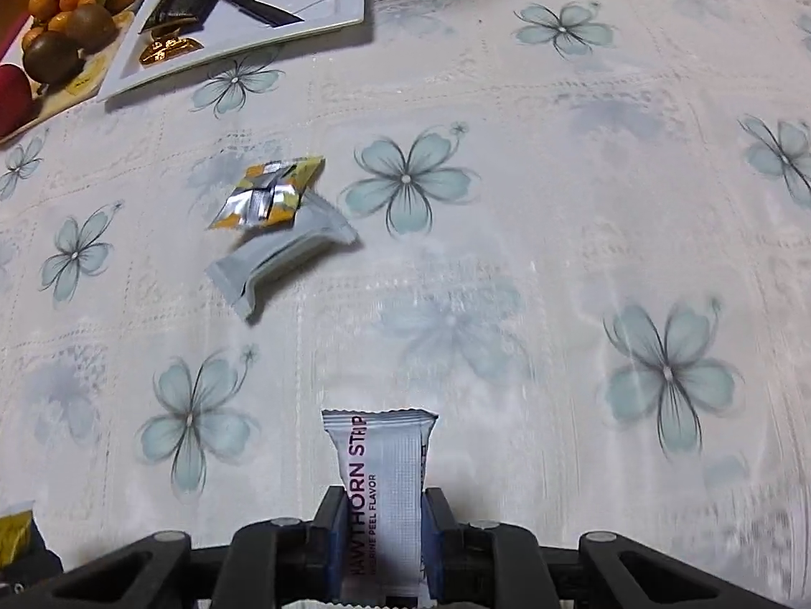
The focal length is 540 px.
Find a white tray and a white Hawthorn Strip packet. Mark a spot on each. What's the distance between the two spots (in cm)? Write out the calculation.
White tray: at (311, 23), depth ≈ 34.3 cm
White Hawthorn Strip packet: at (387, 473), depth ≈ 13.9 cm
Offset in the image plane ≈ 29.8 cm
Depth offset = 34.3 − 13.9 = 20.4 cm
Total distance = √(offset in the image plane² + depth offset²) = √(29.8² + 20.4²) = 36.1 cm
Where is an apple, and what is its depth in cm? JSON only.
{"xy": [0, 98], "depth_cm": 38.1}
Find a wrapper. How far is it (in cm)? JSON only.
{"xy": [268, 193], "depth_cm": 28.7}
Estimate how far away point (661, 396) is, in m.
0.235
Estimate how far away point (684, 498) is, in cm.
21.8
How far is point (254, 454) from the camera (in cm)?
26.8
